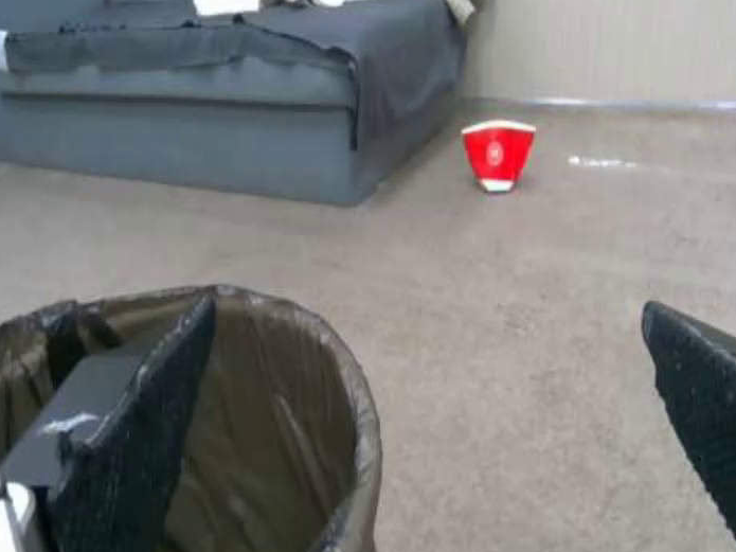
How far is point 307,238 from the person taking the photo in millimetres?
1040

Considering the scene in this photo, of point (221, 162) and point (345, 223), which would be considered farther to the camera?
point (221, 162)

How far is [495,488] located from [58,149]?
1.50 metres

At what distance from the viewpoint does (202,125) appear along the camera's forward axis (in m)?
1.23

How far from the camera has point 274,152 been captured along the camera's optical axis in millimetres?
1161

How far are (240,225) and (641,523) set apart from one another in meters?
0.88

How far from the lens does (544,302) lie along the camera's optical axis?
0.79 meters

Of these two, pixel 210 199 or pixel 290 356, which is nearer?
pixel 290 356

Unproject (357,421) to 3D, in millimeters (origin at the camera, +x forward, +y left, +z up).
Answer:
(260, 5, -56)

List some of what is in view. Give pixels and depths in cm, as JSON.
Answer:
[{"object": "bag", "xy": [287, 440], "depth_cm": 33.9}]

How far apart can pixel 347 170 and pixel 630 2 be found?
2.933ft

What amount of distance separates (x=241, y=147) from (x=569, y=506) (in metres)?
0.94

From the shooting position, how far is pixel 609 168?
1.16 meters

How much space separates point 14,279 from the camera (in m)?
1.05

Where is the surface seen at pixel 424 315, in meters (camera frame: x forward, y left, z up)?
(0.797, -0.087, -0.047)

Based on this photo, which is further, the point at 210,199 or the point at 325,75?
the point at 210,199

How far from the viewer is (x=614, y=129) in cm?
134.2

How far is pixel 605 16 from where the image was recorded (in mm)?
1442
